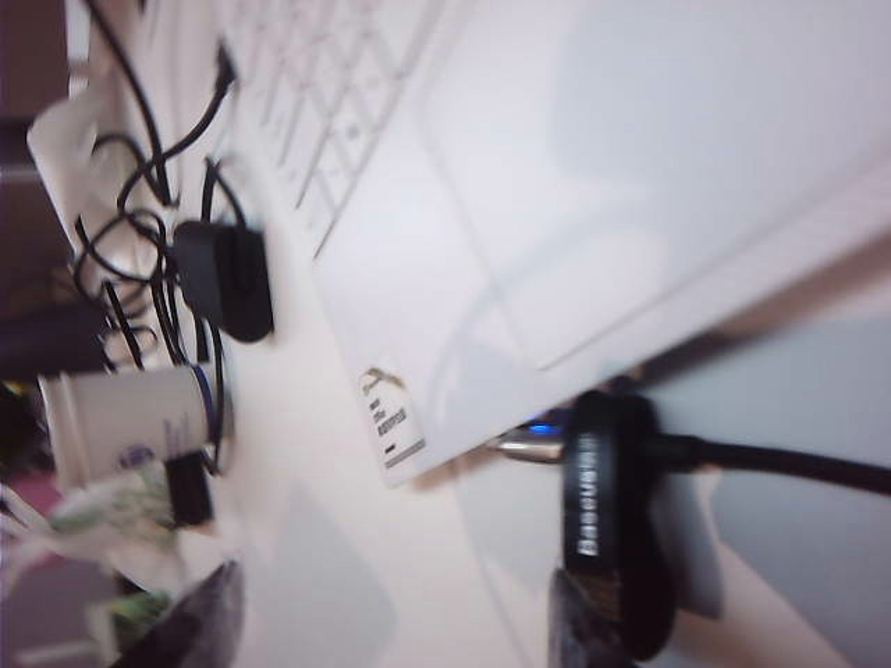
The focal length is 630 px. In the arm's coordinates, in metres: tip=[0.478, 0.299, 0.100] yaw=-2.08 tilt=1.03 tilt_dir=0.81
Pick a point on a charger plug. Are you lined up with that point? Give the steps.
Charger plug: at (613, 529)
Going straight down, the gripper lands at: (590, 504)
Offset right in the image ≈ 0.005 m
Offset up in the image ≈ -0.002 m
Image right, in the arm's axes = (cos(yaw), sin(yaw)) = (cos(-2.08), sin(-2.08)) = (-0.487, -0.873)
Image up, in the arm's axes = (-sin(yaw), cos(yaw)) = (0.873, -0.487)
Move = offset right · image right + offset up · image up = 0.005 · (-0.487, -0.873) + (-0.002) · (0.873, -0.487) = (-0.004, -0.003) m
Target = tip + move = (0.478, 0.299) + (-0.004, -0.003) = (0.474, 0.296) m
Length of the move = √((-0.004)² + (-0.003)²) = 0.005 m
Lined up (within 0.02 m)? 0.005 < 0.02, so yes
